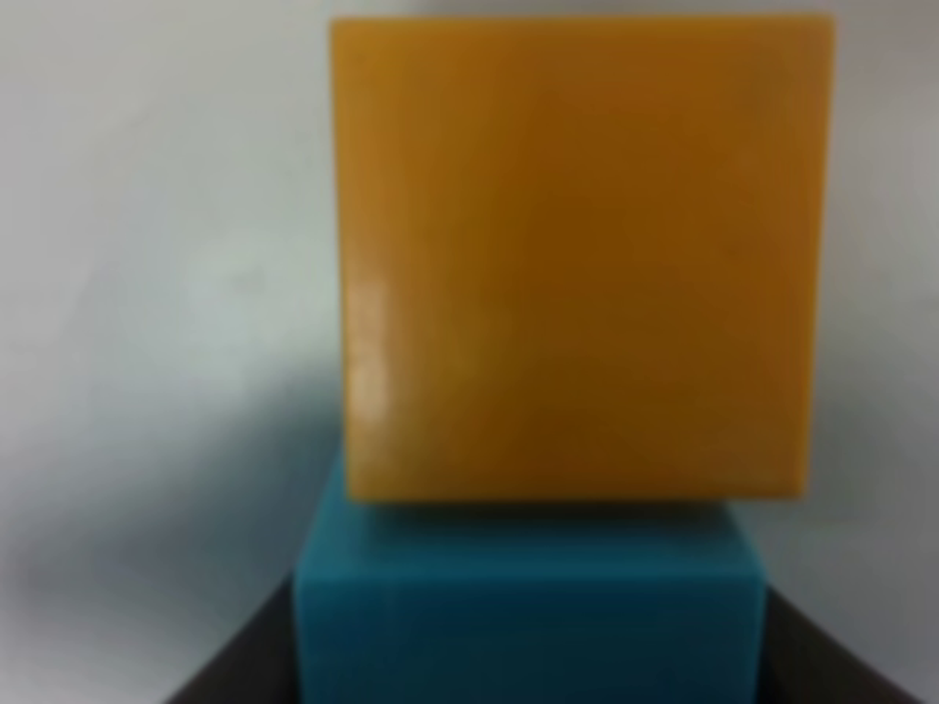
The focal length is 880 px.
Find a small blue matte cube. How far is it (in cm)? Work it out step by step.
Position in the image: (528, 618)
Edges: (295, 582), (763, 582)
Size in the image = 763 - 295 = 468 px
Real size: about 4.1 cm
Distance from the camera = focal length * real size / size in the image = 880 * 4.1 / 468 = 7.7 cm
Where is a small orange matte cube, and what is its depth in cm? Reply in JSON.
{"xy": [580, 257], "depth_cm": 7.7}
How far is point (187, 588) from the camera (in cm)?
11.2
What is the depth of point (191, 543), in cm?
12.1
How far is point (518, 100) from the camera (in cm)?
7.5
